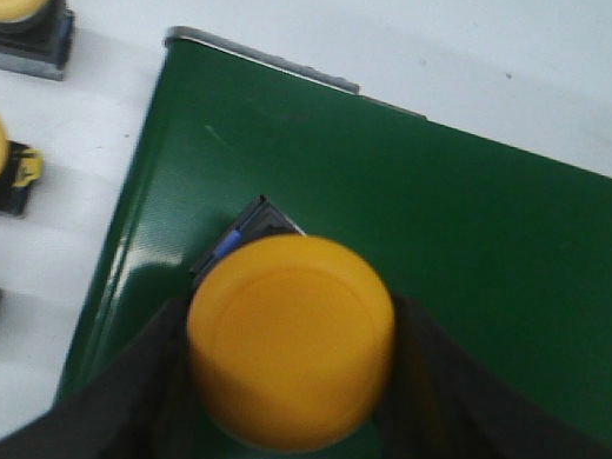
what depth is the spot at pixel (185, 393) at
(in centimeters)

9.5

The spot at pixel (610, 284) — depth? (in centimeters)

26.4

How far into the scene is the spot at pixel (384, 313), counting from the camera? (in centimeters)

10.6

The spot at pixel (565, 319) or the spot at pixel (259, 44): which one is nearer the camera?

spot at pixel (565, 319)

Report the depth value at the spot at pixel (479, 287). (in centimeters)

24.8

